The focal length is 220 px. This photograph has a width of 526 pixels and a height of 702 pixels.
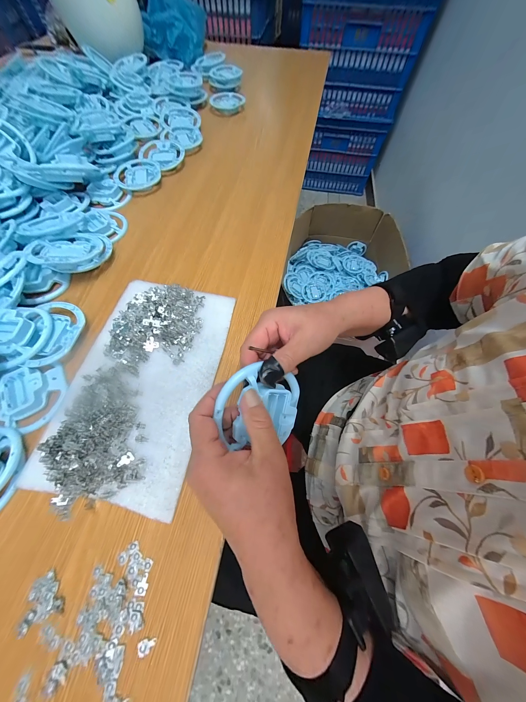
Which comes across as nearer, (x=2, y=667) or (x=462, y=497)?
(x=462, y=497)

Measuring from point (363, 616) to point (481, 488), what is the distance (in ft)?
0.443

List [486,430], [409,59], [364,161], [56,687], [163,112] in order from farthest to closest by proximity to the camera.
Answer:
[364,161] > [409,59] > [163,112] > [56,687] > [486,430]

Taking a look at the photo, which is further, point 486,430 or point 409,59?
point 409,59

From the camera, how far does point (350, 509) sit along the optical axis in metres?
0.267

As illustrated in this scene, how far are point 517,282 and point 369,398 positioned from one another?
0.184 metres

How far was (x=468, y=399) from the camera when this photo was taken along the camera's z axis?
18.5 cm

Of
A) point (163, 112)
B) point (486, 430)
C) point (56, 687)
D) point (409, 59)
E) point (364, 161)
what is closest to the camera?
point (486, 430)

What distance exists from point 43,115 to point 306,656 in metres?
0.993

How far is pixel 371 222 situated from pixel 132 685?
1.529 meters

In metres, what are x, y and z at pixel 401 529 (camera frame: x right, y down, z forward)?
(0.129, 0.166, 0.209)

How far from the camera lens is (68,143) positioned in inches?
19.25

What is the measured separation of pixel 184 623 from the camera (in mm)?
222

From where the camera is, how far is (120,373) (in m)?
0.309

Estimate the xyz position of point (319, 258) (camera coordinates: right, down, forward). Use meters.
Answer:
(0.271, -0.447, 1.086)

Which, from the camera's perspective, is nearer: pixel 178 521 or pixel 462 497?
pixel 462 497

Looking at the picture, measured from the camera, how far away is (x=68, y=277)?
15.32 inches

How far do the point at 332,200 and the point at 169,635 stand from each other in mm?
2340

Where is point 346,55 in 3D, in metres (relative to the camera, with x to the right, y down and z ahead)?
(0.414, -1.454, 1.107)

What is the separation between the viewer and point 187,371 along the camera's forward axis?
1.044 feet

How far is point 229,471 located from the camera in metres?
0.166

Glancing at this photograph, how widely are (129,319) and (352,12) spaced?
1656 mm

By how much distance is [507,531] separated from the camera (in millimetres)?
138
